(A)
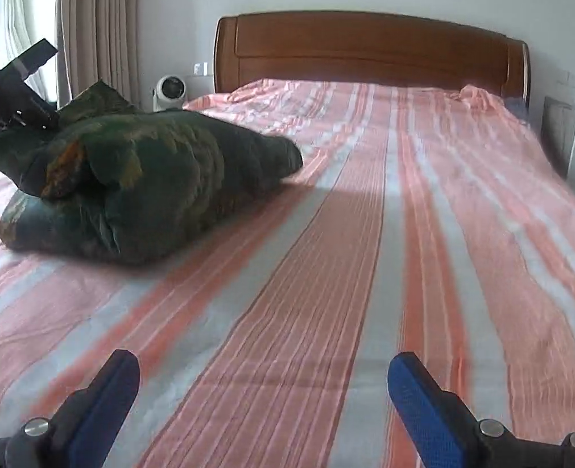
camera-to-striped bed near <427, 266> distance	0.32 m
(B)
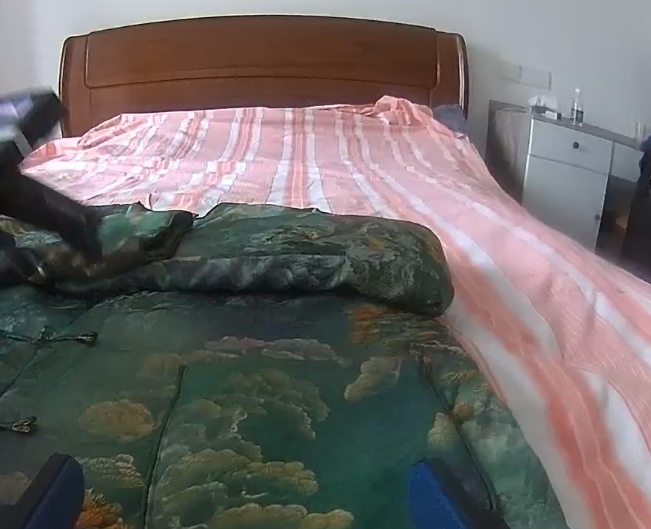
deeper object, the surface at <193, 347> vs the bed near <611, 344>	the bed near <611, 344>
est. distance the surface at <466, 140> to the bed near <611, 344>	1.64 m
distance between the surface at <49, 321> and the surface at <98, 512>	0.18 m
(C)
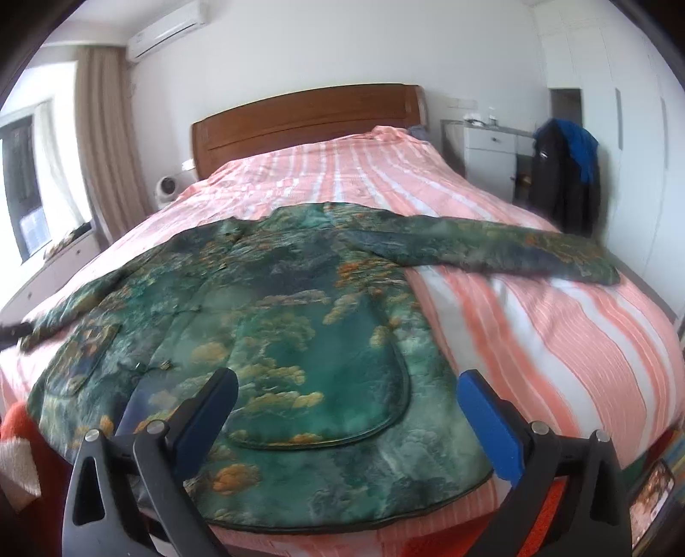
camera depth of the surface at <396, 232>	0.35 m
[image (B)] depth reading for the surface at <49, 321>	0.28 m
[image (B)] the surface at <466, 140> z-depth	1.87 m
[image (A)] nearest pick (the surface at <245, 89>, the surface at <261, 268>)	the surface at <261, 268>
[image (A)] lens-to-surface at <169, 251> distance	0.32 m
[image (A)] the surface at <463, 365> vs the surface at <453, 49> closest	the surface at <463, 365>
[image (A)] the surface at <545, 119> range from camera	1.74 m
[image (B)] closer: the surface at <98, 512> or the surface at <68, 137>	the surface at <98, 512>
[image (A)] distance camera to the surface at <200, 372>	0.19 m
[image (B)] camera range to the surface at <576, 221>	1.94 m
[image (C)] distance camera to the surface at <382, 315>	0.22 m
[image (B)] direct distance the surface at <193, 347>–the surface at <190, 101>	2.05 m
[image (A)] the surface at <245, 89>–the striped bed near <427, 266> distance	2.04 m
